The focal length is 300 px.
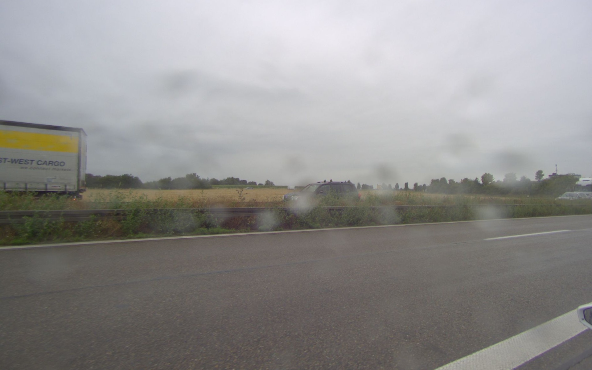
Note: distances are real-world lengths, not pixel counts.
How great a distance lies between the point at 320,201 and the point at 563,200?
21.7m

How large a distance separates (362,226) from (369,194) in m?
5.05

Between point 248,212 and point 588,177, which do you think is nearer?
point 248,212

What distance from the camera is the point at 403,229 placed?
10856mm

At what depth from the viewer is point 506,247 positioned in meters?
7.90

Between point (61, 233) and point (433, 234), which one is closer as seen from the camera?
point (61, 233)

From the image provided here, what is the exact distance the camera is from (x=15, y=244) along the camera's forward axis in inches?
275

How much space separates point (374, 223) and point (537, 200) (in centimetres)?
1697

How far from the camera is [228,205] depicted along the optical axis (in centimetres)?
1058

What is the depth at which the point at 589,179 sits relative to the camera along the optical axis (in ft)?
156

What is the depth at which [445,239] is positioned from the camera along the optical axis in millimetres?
8941

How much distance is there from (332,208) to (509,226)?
743cm

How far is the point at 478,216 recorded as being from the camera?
1664 centimetres

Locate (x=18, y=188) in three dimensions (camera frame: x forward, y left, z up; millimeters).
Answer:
(7944, 7323, -31)

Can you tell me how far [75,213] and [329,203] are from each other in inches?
349

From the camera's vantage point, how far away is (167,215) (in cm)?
906

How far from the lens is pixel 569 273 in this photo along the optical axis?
558cm

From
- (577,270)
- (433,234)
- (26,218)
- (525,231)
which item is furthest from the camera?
(525,231)

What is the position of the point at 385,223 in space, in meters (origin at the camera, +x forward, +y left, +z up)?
(12.75, -3.66, -1.45)

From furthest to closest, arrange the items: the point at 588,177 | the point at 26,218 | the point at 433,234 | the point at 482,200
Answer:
the point at 588,177 > the point at 482,200 > the point at 433,234 > the point at 26,218

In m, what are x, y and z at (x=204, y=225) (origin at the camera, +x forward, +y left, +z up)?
(9.71, 3.00, -1.17)

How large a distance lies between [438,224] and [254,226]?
7855 millimetres
